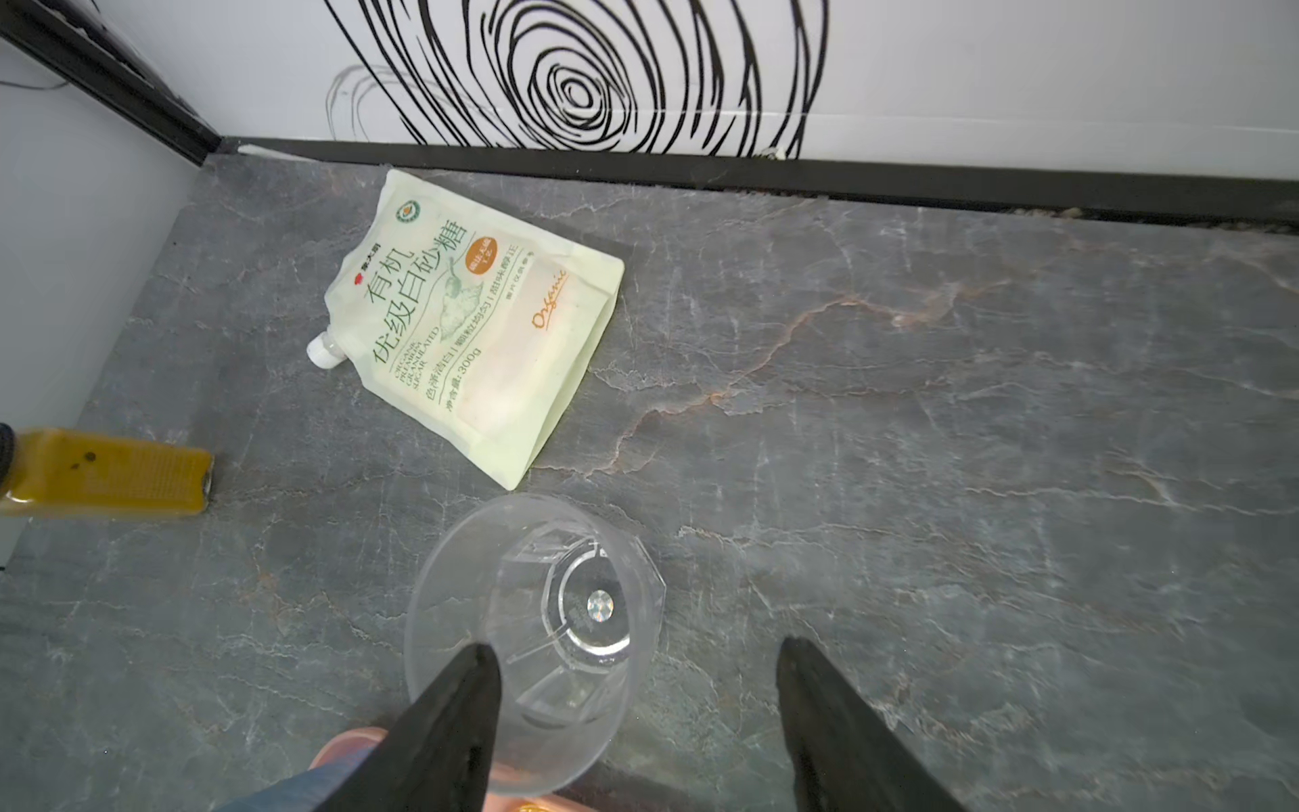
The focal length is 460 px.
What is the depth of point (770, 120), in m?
0.272
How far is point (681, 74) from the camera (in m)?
0.265
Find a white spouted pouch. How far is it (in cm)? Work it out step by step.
Position in the image: (471, 323)
Endpoints: (412, 417), (515, 218)
Span in pixels = sqrt((515 - 412)**2 + (417 - 218)**2) = 224 px
Real span ~ 13.5 cm
Distance = focal length * real span / span in pixels = 460 * 13.5 / 224 = 27.7 cm
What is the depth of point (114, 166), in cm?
42.1
